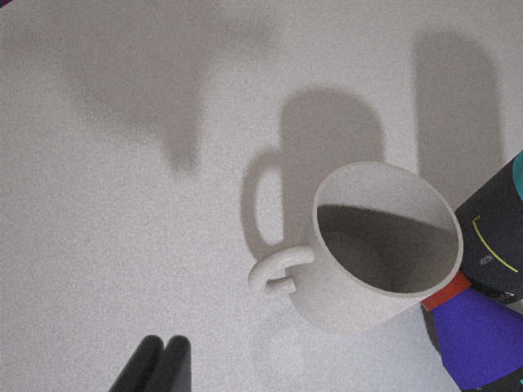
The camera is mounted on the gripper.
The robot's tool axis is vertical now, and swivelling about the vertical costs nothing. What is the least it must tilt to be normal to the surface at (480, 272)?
90°

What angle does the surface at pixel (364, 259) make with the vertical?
90°

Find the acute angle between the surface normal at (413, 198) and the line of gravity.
90°

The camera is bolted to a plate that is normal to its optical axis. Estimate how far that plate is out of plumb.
57°

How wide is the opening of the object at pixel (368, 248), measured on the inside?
0.07 metres

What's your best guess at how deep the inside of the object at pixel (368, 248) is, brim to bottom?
0.07 metres

